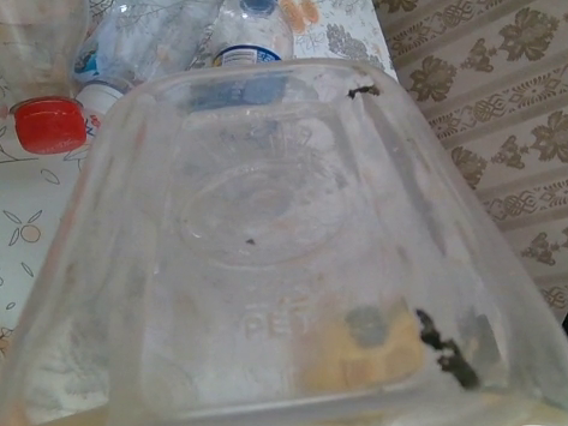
- Would the spot at pixel (456, 75) be more than 30 centimetres from the camera in this shot? Answer yes or no.
- Yes.
- Determine the additional camera distance of the spot at pixel (328, 16) over the spot at pixel (75, 58). Use centimetres.
- 28.2 centimetres.
- Depth comparison between the spot at pixel (21, 83) and the spot at pixel (561, 251): which is farther?
- The spot at pixel (561, 251).
- Along the viewing direction, how far away is the spot at pixel (4, 46), in centimetres?
- 22.8 centimetres.
- How far from the spot at pixel (328, 16) is the spot at pixel (456, 75), in centimetres?
- 23.3 centimetres.
